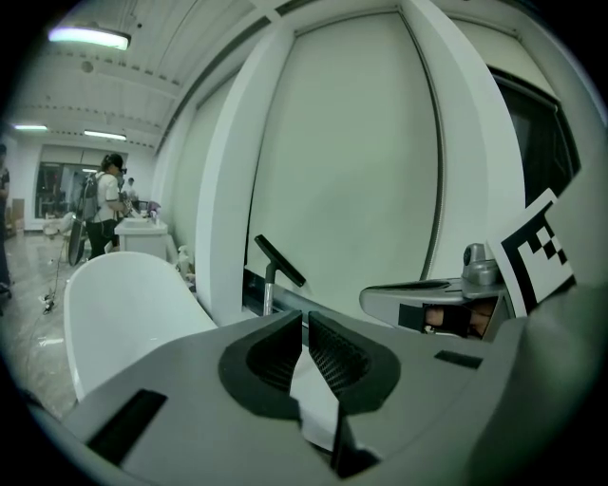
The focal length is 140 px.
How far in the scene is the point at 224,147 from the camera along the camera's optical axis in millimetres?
517

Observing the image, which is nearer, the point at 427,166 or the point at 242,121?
the point at 427,166

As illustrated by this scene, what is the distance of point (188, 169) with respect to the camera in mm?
1193

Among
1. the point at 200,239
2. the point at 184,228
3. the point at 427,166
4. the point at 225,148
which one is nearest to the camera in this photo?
the point at 427,166

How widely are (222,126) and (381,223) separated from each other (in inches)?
32.86

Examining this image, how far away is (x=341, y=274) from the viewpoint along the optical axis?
0.478 meters

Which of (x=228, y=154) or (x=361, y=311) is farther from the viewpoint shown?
(x=228, y=154)

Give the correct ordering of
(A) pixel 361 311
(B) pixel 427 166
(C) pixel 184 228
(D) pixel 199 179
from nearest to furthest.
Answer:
(B) pixel 427 166
(A) pixel 361 311
(D) pixel 199 179
(C) pixel 184 228

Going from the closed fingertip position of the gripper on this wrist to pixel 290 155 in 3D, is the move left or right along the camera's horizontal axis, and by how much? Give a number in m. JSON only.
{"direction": "left", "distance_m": 0.073}

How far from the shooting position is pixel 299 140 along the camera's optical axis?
0.539 m

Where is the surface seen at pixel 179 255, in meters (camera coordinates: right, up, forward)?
(-1.074, -0.116, 0.987)

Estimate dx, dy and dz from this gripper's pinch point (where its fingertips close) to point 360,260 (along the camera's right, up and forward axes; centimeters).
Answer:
(17.1, -0.6, 33.3)

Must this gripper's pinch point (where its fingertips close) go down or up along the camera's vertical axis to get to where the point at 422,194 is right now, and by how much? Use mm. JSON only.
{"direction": "up", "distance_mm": 193}

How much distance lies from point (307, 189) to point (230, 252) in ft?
1.572

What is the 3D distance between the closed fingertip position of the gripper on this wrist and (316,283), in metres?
0.433

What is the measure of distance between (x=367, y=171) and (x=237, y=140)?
589mm

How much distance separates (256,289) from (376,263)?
2.930 feet

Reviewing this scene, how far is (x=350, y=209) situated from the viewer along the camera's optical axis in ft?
1.487

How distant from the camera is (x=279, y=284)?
0.606 meters

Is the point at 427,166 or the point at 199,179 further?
the point at 199,179

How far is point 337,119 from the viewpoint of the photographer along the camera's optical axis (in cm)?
44.7

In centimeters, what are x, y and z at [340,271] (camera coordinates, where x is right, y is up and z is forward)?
(12.2, -10.0, 47.9)

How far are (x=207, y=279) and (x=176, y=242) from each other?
1.350 m

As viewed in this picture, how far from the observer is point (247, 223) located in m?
0.717

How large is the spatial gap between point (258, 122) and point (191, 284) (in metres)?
1.179

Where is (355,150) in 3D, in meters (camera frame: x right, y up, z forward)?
(0.173, 0.315, 0.427)

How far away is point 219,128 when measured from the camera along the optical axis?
0.550m
